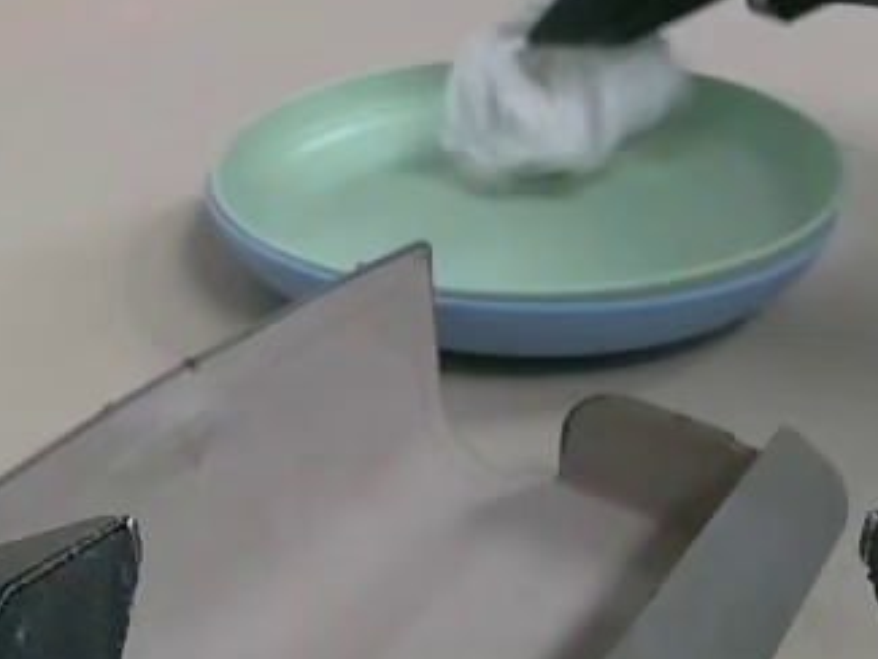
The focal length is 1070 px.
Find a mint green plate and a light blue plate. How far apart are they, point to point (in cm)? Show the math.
Mint green plate: pixel (360, 147), depth ≈ 39.2 cm
Light blue plate: pixel (630, 314), depth ≈ 26.7 cm
Gap across the image ≈ 10.8 cm
Depth gap = 39.2 - 26.7 = 12.5 cm
Straight-line distance = √(gap across the image² + depth gap²) = √(10.8² + 12.5²) = 16.5 cm
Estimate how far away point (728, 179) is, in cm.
35.3
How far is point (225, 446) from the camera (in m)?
0.191
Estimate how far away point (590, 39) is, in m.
0.336
